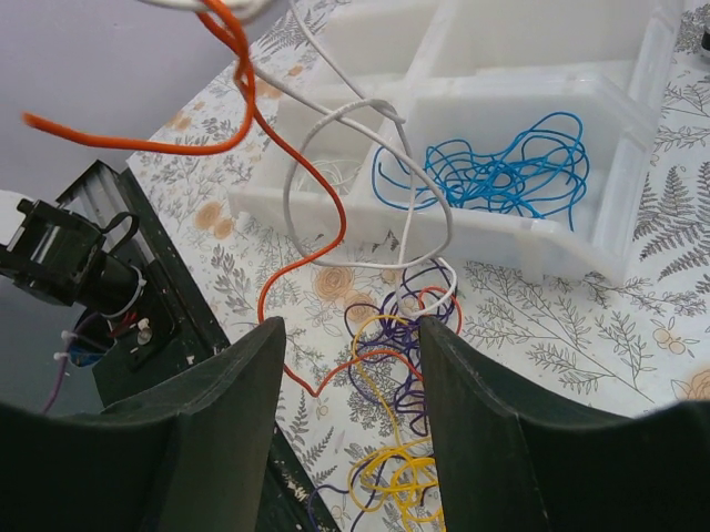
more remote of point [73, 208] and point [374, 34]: Point [73, 208].
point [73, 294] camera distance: 43.1 centimetres.
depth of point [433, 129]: 37.1 centimetres.
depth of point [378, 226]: 34.8 centimetres.
